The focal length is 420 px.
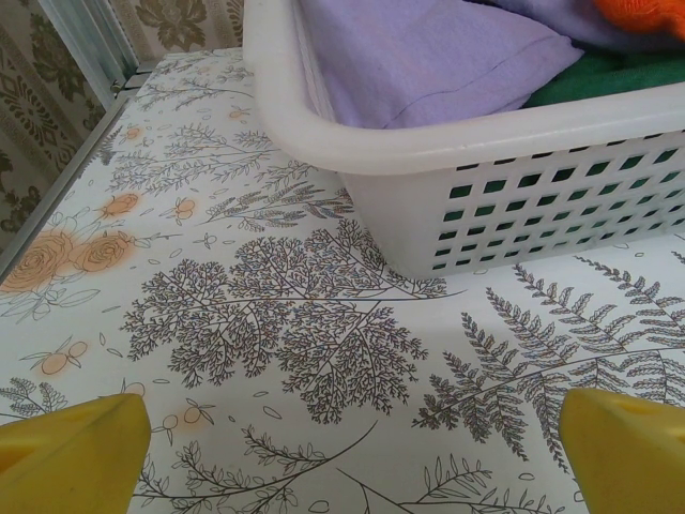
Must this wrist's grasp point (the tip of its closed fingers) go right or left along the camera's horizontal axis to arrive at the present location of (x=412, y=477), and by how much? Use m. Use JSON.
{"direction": "right", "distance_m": 0.021}

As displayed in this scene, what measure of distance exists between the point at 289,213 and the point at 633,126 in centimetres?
17.3

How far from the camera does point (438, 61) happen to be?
0.16 m

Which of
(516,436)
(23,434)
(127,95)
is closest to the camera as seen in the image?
(23,434)

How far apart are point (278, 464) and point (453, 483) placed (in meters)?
0.06

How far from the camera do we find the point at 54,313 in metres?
0.21

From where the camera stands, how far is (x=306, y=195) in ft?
0.80

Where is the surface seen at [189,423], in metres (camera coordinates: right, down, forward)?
(-0.063, 0.066, 0.166)

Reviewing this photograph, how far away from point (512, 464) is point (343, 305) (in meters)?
0.09

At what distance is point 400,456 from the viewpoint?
150mm

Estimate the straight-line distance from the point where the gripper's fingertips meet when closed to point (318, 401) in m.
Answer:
0.08

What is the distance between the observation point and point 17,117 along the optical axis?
0.33 metres

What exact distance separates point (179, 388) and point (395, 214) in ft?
0.39

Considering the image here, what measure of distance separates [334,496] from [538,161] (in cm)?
12.8

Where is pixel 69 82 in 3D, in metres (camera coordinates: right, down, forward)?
(-0.258, -0.163, 0.384)

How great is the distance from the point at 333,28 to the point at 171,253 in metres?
0.14

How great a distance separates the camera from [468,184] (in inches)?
4.91

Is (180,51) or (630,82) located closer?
(630,82)

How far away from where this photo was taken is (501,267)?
0.647 feet

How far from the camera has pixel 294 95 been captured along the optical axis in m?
0.11

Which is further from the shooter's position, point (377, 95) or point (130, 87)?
point (130, 87)

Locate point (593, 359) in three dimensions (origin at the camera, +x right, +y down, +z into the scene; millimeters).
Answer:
(98, 40, 164)

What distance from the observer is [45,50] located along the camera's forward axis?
36.0 centimetres

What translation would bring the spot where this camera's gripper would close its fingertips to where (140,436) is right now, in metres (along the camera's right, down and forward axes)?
(-0.047, 0.005, -0.003)

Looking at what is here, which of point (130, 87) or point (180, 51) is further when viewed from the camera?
point (180, 51)

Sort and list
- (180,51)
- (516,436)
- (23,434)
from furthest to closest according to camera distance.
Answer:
(180,51), (516,436), (23,434)

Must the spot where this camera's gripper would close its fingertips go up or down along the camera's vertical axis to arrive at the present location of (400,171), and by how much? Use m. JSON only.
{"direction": "up", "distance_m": 0.054}
